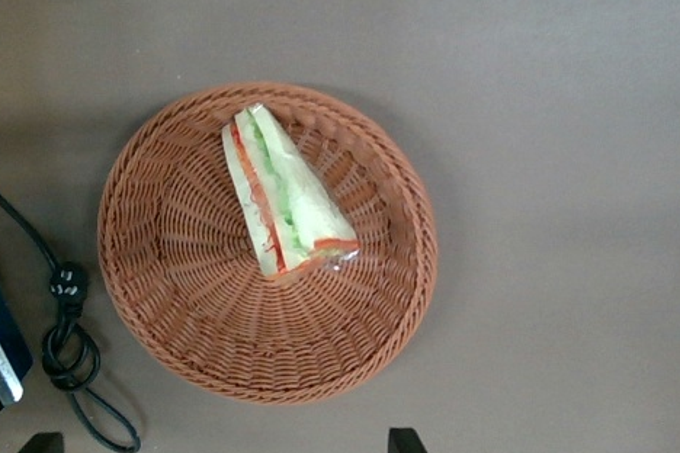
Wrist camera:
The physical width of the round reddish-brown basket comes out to 289 mm.
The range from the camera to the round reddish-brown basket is 547 mm.
